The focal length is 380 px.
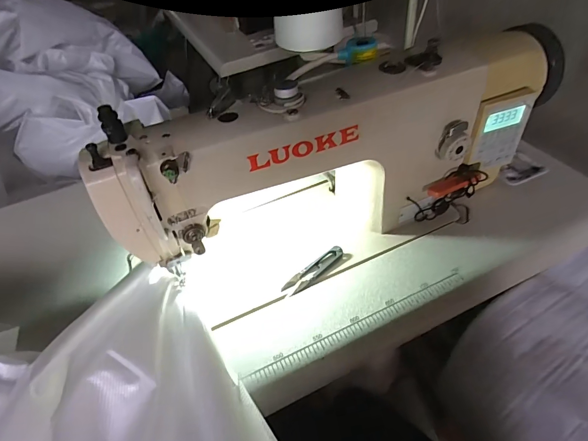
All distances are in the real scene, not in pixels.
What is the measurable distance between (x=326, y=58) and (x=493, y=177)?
0.318m

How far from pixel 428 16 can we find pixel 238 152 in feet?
1.871

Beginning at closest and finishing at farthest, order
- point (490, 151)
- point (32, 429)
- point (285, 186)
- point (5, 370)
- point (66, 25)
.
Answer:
point (32, 429), point (5, 370), point (490, 151), point (285, 186), point (66, 25)

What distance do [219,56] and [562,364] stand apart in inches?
49.47

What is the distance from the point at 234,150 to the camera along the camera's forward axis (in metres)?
0.374

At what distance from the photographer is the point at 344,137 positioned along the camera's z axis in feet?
1.344

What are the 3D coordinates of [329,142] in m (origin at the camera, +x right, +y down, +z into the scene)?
(0.038, -0.084, 0.406)

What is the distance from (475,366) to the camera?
0.660 m

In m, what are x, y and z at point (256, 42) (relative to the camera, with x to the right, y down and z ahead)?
(-0.120, -0.563, 1.190)

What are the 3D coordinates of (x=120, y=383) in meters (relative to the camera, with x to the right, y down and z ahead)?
(-0.176, 0.166, 0.381)

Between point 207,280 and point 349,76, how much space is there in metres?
0.322

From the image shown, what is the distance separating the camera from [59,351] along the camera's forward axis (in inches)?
13.78

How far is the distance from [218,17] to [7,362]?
3.956ft

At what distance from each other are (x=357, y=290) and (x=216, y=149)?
25.5 centimetres

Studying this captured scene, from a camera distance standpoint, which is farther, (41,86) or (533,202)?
(41,86)

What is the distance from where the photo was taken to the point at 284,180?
0.413 m

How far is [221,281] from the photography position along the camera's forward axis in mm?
521

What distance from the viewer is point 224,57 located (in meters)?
1.287

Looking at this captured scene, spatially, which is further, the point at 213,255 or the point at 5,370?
the point at 213,255

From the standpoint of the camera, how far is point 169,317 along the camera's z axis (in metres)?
0.477

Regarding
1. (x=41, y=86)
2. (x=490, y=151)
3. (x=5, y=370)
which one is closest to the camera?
(x=5, y=370)

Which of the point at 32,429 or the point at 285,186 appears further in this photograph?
the point at 285,186

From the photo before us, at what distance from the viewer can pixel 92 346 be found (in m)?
0.387
